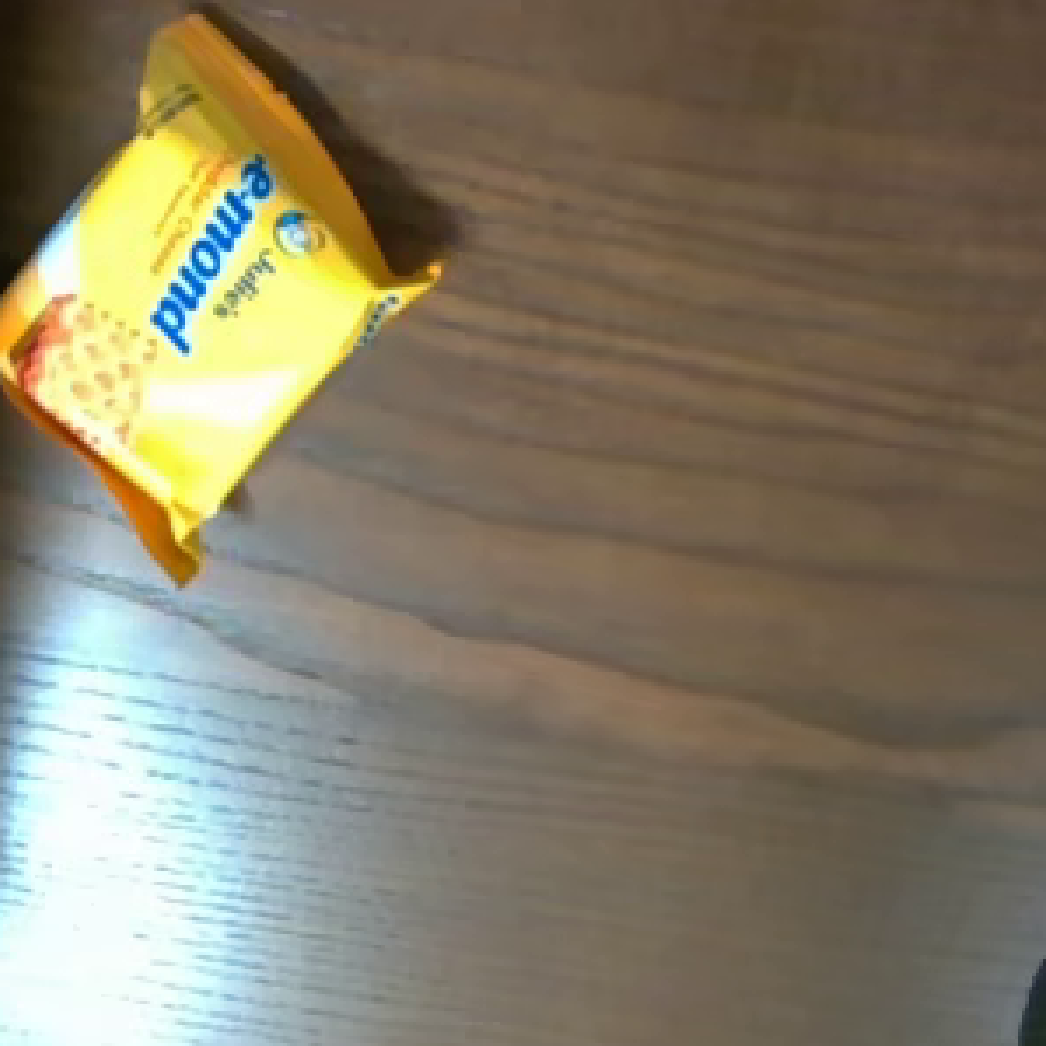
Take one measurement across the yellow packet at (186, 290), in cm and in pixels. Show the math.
Actual size ≈ 6.8 cm
Edge pixels: (68, 438), (312, 136)
Apparent size = √((312 - 68)² + (438 - 136)²) = 388 px
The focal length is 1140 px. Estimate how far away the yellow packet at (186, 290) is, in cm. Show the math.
Distance = focal length × actual size / apparent size = 1140 × 6.8 / 388 = 20.0 cm
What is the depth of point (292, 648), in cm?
24.0
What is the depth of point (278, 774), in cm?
25.0
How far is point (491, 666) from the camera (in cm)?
24.2
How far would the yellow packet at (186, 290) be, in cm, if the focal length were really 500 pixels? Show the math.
Distance = focal length × actual size / apparent size = 500 × 6.8 / 388 = 8.8 cm
